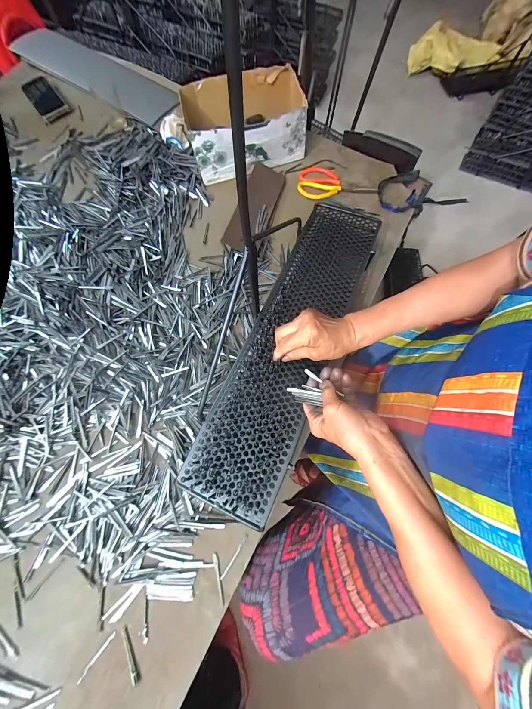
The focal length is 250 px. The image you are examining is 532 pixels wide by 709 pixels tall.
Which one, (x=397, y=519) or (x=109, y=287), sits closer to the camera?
(x=397, y=519)

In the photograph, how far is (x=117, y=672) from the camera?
34.3cm

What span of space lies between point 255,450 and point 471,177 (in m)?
1.819

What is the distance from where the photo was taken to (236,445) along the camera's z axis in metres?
0.378

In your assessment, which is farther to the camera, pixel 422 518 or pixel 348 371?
pixel 348 371

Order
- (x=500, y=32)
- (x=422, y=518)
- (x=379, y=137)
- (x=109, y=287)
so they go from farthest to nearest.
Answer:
(x=500, y=32) > (x=379, y=137) > (x=109, y=287) > (x=422, y=518)

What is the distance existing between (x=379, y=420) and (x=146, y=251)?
0.578 metres

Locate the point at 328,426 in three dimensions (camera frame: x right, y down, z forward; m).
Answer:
(0.079, 0.091, 0.316)

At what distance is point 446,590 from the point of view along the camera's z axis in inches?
9.12

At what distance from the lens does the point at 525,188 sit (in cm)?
118.9

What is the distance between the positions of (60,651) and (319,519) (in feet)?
1.354

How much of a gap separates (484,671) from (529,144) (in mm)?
1760

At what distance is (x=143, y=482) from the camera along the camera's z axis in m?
0.421

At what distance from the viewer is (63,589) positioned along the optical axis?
0.380 m

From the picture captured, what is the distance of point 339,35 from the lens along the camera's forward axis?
4.549 ft

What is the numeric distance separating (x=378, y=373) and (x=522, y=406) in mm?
249

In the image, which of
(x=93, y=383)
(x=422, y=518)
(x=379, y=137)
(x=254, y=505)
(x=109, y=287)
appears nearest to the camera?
(x=422, y=518)

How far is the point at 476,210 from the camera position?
46.95 inches

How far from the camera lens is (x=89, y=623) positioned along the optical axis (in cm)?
36.5

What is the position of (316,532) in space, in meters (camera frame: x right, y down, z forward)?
(0.079, 0.276, 0.387)

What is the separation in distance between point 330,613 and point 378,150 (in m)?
0.936

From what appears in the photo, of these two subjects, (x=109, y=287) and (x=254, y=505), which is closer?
(x=254, y=505)

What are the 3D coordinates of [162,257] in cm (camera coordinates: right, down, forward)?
(-23.5, -22.0, 56.5)
